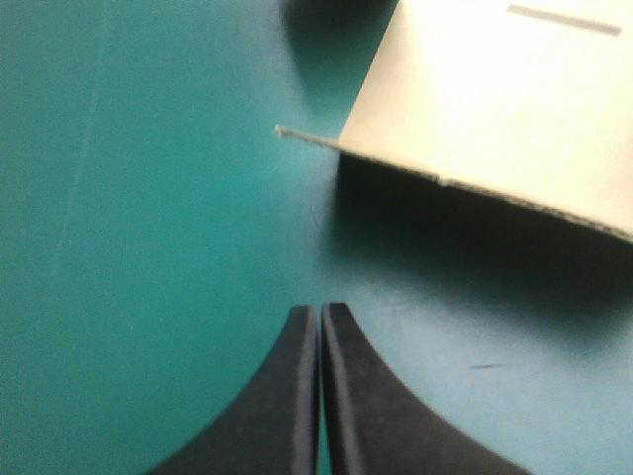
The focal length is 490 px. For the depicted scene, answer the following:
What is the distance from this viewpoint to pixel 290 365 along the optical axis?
8.8cm

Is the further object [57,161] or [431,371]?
[57,161]

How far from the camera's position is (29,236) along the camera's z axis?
0.27 metres

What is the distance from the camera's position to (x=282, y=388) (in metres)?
0.08

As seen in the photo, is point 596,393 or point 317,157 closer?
point 596,393

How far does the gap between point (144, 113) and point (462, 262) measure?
0.629 feet

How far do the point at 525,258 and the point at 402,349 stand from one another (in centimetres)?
7.1

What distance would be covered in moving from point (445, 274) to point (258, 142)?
119 mm

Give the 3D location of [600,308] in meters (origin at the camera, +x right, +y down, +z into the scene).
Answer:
(0.127, 0.042, 0.218)

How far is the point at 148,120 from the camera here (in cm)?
28.0

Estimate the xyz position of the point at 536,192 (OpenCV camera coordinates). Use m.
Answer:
(0.104, -0.010, 0.229)

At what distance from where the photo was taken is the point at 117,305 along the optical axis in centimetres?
24.9

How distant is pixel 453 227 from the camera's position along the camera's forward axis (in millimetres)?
237

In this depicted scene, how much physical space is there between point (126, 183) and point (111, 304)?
0.07 metres

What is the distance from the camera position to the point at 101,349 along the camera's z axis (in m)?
0.24

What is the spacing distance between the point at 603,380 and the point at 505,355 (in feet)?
0.13

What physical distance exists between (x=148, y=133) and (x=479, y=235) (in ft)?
0.61

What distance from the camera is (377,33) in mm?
275

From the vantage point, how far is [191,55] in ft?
0.95

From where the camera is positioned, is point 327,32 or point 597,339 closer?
point 597,339

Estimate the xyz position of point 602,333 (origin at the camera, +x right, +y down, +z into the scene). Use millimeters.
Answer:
(126, 53, 214)
